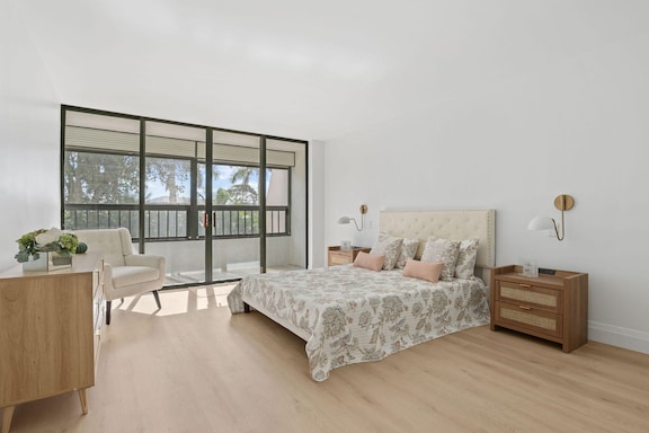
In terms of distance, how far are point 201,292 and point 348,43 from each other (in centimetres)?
383

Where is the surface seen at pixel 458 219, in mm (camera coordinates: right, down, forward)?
(1583, 37, 4088)

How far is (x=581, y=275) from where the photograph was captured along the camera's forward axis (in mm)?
2965

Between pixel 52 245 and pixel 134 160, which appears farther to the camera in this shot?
pixel 134 160

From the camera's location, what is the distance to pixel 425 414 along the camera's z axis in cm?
195

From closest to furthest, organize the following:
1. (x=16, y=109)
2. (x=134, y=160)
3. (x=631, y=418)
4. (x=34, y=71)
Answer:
(x=631, y=418) < (x=16, y=109) < (x=34, y=71) < (x=134, y=160)

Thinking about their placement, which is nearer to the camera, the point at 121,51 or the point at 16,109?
the point at 16,109

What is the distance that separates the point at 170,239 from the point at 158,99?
208cm

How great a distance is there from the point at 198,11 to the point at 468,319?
361 centimetres

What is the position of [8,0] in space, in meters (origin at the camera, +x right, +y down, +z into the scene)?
(-2.05, -1.40, 2.26)

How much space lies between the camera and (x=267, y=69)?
3395 millimetres

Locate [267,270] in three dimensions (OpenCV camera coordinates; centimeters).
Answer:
(-103, 97, 621)

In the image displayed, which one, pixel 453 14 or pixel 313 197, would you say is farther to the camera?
pixel 313 197

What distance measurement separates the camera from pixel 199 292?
4.96m

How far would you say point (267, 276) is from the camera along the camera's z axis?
376 cm

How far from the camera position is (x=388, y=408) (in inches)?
79.4

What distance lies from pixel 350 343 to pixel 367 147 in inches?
141

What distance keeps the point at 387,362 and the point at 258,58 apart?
2847 mm

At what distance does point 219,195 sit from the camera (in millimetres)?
5680

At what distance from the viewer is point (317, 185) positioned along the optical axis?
21.1 feet

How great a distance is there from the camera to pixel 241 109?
4.65 metres

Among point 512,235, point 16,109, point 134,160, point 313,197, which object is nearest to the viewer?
point 16,109

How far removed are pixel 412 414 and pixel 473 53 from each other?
293 centimetres
